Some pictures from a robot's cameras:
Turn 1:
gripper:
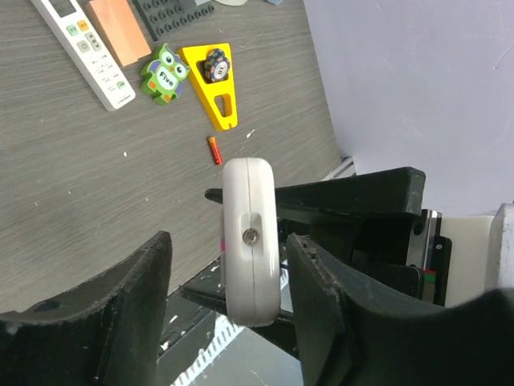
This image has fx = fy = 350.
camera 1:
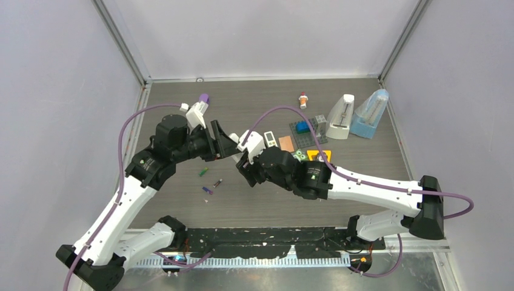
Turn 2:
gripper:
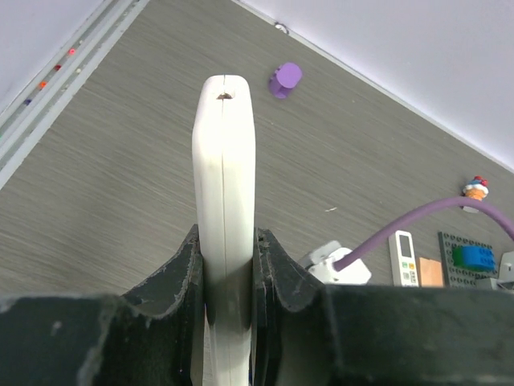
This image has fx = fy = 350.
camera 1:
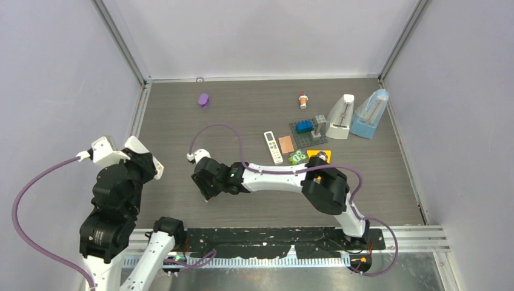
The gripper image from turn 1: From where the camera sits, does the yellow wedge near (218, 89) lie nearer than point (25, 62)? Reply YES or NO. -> NO.
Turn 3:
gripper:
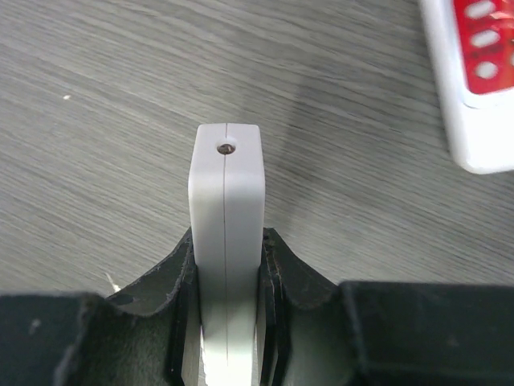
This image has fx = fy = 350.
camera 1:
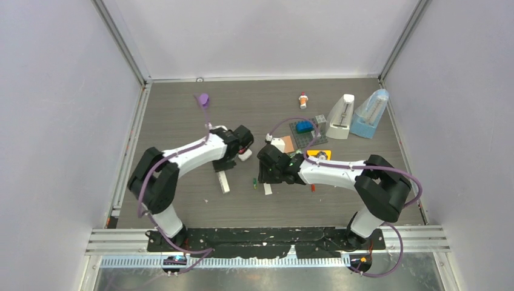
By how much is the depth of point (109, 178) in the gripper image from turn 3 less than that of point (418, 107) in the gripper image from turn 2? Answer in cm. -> 60.0 cm.
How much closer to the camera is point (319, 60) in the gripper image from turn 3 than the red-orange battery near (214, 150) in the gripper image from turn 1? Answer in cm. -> 37.4 cm.
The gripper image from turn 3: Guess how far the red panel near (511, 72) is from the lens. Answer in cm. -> Approximately 11.7 cm.
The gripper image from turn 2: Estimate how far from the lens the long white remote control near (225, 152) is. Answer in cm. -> Approximately 8.7 cm.
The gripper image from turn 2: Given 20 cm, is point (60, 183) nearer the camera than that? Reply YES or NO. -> NO.
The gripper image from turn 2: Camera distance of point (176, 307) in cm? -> Approximately 6.8 cm.
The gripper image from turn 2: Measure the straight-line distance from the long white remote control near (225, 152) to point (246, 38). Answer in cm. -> Approximately 63.5 cm.
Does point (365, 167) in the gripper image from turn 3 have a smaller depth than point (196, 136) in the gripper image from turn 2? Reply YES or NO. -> NO.
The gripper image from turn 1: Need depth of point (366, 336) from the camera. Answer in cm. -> Approximately 6.6 cm.
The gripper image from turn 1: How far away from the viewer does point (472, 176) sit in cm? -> Approximately 72.8 cm.
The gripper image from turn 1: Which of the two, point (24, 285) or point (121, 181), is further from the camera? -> Point (121, 181).
